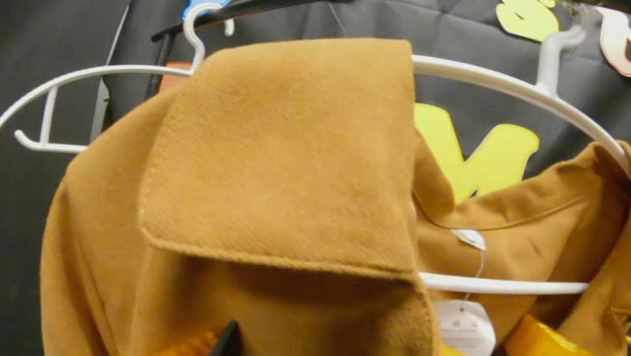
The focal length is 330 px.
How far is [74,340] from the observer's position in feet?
0.309

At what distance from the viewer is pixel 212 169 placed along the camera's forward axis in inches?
2.69

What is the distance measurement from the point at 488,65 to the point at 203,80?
683 millimetres

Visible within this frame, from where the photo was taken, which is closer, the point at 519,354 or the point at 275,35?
the point at 519,354

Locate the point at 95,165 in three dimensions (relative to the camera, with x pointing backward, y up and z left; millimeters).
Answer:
(-91, 5, 75)

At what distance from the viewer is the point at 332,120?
0.073 metres

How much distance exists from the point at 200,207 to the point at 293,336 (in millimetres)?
57

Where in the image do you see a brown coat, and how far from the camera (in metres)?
(285,171), 0.069 metres

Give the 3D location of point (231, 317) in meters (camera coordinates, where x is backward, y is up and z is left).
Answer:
(-0.099, -0.055, 0.029)

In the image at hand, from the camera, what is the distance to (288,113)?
0.246 feet

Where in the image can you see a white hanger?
(522, 90)

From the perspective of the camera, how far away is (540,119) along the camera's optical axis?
54.5 cm

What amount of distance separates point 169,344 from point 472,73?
154 millimetres

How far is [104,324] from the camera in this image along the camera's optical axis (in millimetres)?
104

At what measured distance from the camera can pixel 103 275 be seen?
9.5 cm

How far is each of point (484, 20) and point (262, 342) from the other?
788 mm

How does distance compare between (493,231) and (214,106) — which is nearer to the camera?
(214,106)

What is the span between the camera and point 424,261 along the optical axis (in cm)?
12.4

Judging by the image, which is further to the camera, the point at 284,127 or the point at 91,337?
the point at 91,337

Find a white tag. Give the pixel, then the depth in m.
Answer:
[465, 328], 0.118 m
